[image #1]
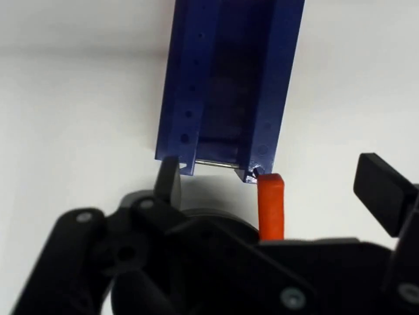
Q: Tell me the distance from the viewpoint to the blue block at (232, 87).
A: Around 34.4 cm.
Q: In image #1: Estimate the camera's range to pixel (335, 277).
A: About 8.0 cm.
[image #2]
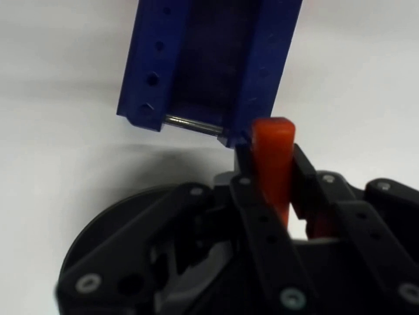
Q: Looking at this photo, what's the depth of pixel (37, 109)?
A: 27.6 cm from the camera.
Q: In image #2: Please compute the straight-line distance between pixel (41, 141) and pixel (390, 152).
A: About 32.6 cm.
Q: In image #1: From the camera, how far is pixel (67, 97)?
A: About 36.6 cm.
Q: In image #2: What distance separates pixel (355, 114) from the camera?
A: 30.7 cm or so.
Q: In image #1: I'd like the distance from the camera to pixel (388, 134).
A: The camera is 39.1 cm from pixel (388, 134).
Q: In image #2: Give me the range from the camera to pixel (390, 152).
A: Looks like 31.4 cm.
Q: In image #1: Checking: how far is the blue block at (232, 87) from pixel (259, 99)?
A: Close to 5.8 cm.
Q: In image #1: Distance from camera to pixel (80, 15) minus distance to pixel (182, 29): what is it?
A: 7.0 cm more distance.
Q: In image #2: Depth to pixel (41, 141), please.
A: 27.9 cm or so.
